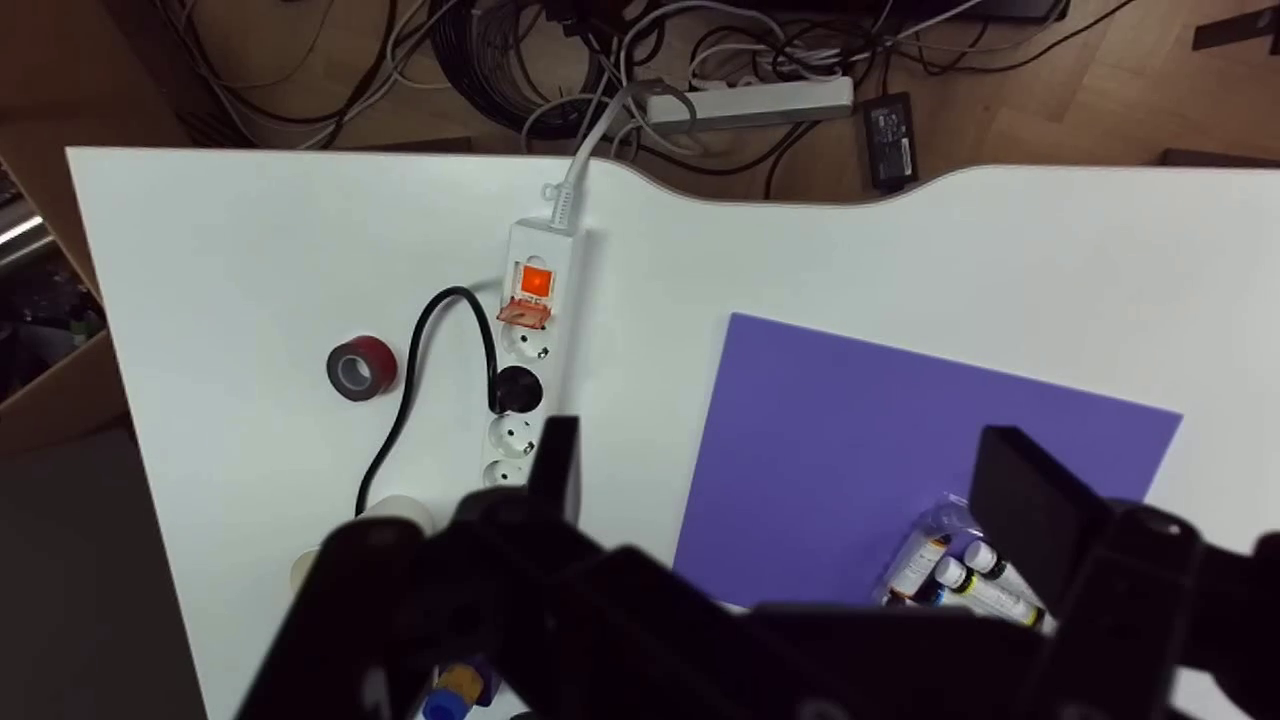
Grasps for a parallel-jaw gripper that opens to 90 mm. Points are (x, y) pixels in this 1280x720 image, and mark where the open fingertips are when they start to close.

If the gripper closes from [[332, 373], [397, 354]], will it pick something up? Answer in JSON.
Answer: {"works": true}

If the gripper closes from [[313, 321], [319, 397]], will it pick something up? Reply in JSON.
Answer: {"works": false, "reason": "misses"}

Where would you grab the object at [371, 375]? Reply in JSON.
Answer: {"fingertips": [[341, 330], [389, 402]]}

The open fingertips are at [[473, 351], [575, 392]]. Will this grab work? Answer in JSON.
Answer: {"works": true}

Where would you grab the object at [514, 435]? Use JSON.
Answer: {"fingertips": [[489, 290], [594, 336]]}

